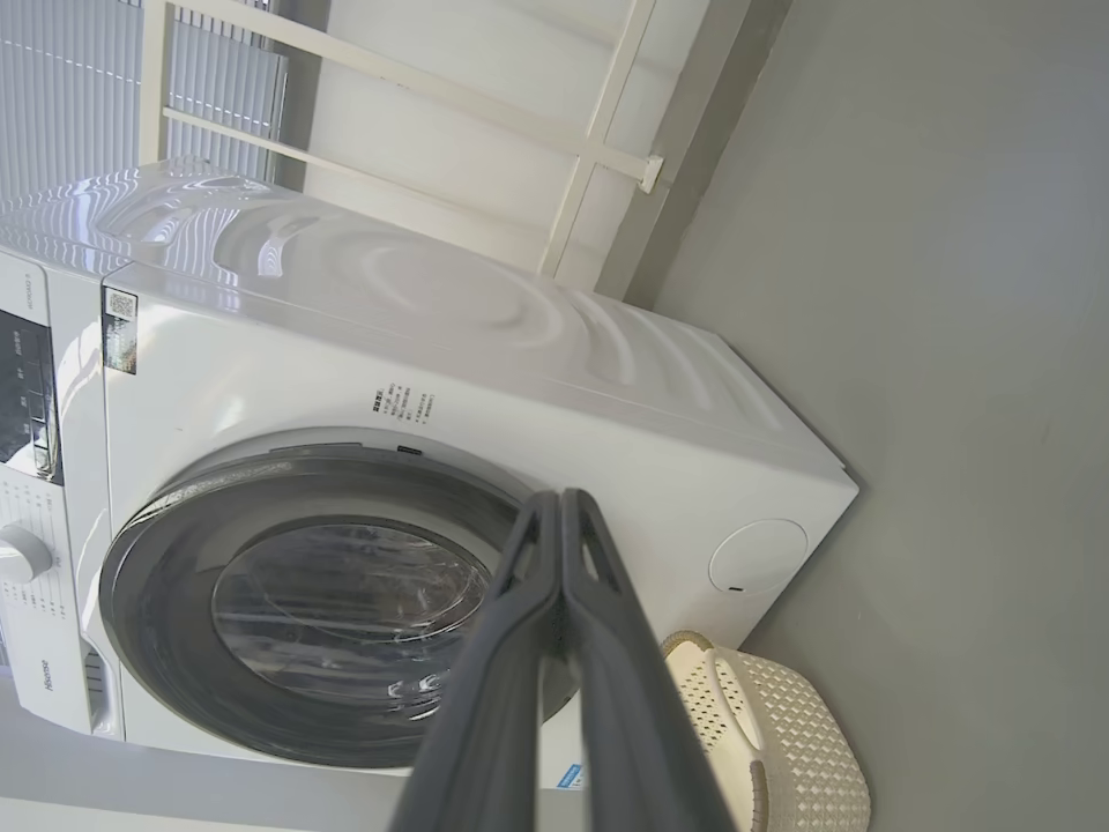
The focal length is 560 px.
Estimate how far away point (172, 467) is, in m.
0.480
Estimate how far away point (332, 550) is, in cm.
56.4
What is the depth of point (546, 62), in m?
1.124
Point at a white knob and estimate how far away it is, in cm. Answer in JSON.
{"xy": [17, 552], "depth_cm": 49.6}
